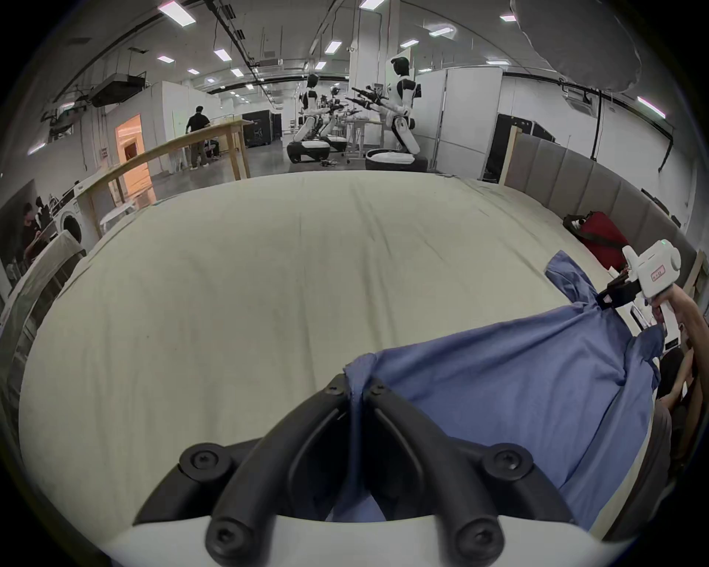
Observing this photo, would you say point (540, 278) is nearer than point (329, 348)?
No

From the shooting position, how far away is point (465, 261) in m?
0.30

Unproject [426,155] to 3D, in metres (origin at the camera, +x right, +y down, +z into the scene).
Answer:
(1.189, -2.131, 2.928)

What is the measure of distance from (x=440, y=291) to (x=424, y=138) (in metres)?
3.71

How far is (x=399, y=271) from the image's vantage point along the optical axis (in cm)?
26.6

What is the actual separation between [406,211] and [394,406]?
0.42 meters

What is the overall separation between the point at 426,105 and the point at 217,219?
376.9 cm

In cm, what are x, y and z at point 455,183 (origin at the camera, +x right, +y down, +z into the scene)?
(41.3, -41.3, 73.1)

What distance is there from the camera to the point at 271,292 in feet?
0.74

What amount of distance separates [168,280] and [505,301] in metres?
0.48

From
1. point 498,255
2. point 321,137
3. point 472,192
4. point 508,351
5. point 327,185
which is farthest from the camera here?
point 321,137

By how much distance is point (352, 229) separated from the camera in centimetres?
34.6

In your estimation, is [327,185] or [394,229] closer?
[394,229]

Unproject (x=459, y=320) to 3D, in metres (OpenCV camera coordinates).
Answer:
(0.114, 0.040, 0.209)

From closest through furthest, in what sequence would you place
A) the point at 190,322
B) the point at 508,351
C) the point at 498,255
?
the point at 508,351, the point at 190,322, the point at 498,255

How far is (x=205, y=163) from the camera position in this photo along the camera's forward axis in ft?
13.81

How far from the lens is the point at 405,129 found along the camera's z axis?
1.89 meters

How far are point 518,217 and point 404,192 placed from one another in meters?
0.39

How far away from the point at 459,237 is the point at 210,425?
1.443 ft

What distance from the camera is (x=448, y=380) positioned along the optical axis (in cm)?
13.4

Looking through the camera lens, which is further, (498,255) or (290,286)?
(498,255)

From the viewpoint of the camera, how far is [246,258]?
0.898ft

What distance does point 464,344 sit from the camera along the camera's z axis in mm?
144
